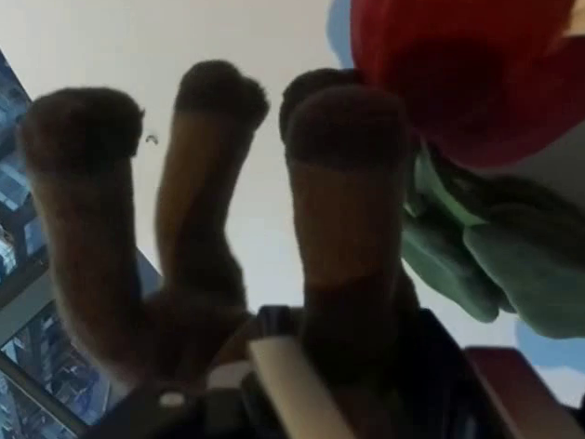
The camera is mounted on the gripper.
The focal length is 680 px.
The z-distance from the camera to the surface at x=554, y=284 is 23.6 centimetres.
The surface at x=288, y=40 is farther from the camera than the surface at x=463, y=259 by 3.9 centimetres.
Between the surface at x=84, y=245 and the surface at x=275, y=119, the greater distance from the camera belongs to the surface at x=275, y=119.
In this photo, of the surface at x=478, y=33 and the surface at x=326, y=31, the one closer to the camera is the surface at x=478, y=33.
Taking depth into account, the surface at x=554, y=284 and the surface at x=326, y=31 are 12.7 centimetres apart.
